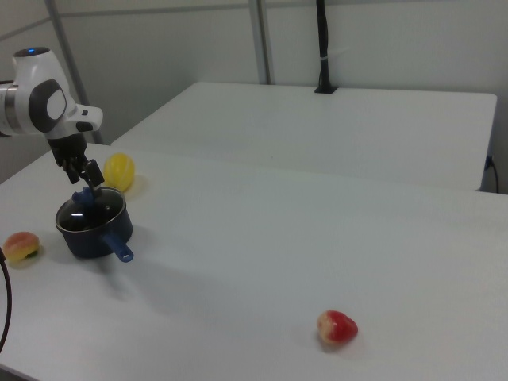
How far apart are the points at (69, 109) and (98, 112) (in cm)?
6.2
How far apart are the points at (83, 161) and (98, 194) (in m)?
0.092
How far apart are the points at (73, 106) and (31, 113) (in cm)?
14.6
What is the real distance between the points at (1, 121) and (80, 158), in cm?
20.9
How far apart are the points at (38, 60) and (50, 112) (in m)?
0.104
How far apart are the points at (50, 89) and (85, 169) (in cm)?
21.0
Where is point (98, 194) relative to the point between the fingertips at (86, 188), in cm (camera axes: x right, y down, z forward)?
3.9, 1.5, -3.7
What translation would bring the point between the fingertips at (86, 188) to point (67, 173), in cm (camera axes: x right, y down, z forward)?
-4.4, -3.6, -0.4
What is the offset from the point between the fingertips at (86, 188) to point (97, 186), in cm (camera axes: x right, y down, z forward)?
4.0, -0.3, -4.5
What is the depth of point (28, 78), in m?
0.892
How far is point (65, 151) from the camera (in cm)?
104.1
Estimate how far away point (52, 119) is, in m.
0.906
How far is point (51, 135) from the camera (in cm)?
100.7
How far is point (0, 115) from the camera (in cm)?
87.4
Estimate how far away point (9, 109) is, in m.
0.869
